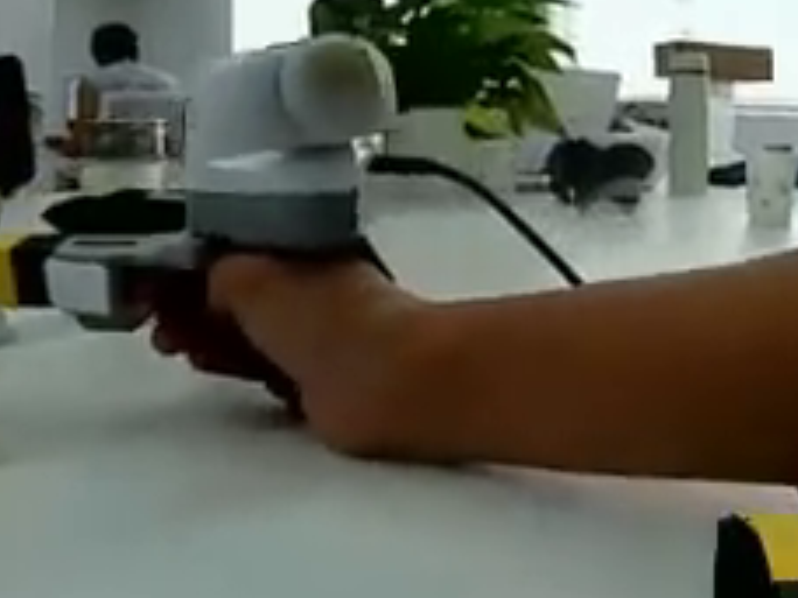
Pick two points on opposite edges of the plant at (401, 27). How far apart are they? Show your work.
Real span ≈ 37.0 cm
Edges: (311, 5), (555, 66)
Span in pixels = √((555 - 311)² + (66 - 5)²) = 252 px
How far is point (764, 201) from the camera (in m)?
0.699
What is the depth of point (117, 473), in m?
0.239
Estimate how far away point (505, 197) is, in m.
0.998
